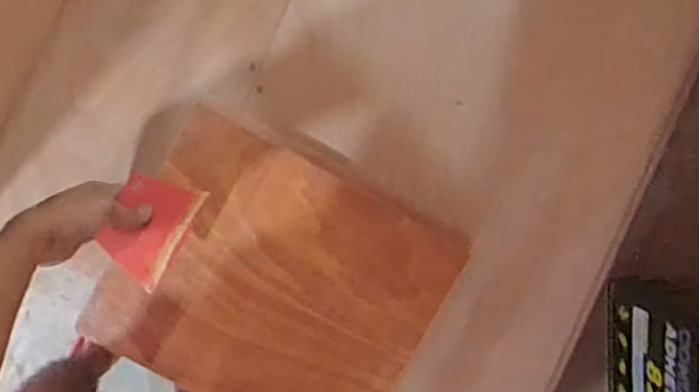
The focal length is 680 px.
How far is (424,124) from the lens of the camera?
32.44 inches

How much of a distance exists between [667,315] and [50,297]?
97.2cm

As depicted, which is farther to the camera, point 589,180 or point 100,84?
point 589,180

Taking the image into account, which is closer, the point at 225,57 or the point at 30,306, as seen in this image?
the point at 225,57

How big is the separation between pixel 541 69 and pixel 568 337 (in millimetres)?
328

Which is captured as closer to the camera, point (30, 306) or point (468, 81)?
point (468, 81)

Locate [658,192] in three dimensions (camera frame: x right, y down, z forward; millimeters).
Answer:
(366, -4, 845)

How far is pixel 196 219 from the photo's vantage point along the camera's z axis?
75.1cm

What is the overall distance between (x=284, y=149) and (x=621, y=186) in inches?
16.04

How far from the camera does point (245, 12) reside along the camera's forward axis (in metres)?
0.775

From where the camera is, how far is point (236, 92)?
2.571ft

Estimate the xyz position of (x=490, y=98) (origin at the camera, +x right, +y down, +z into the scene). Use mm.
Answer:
(162, -115, 812)

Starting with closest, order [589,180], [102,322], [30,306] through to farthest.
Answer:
1. [102,322]
2. [589,180]
3. [30,306]

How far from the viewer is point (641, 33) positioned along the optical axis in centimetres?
82.1

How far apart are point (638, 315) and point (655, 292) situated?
0.055m

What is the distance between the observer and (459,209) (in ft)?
2.758

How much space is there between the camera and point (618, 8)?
0.819 meters

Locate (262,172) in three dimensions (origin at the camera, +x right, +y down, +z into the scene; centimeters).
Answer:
(-10.1, -2.7, 76.5)

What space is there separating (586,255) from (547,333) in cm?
10.7

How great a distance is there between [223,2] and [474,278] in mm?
449

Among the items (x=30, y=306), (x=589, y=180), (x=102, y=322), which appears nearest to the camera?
(x=102, y=322)

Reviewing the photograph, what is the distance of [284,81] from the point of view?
0.795m

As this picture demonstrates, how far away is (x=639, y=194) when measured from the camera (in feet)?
2.776
